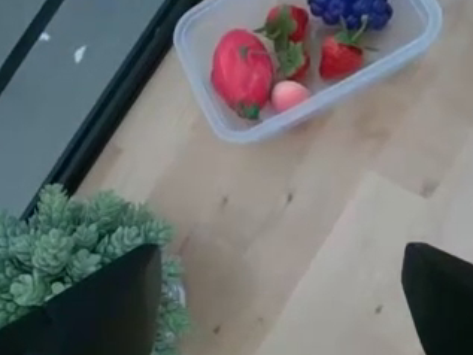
Suppose the picture is rotated 270 degrees clockwise. Is the green plant then in the bottom or top half? Answer: bottom
Sweeping a sheet leftward across the whole view, which ends up covered last: the green plant or the red fruit seen at (243, 69)? Answer: the green plant
After applying np.flipud to the image, which would appear higher, the red fruit seen at (243, 69) or the green plant? Answer: the green plant
Suppose the strawberry seen at (343, 54) is pushed on its right side, camera view. Does it slide toward the red fruit seen at (243, 69)? Answer: yes
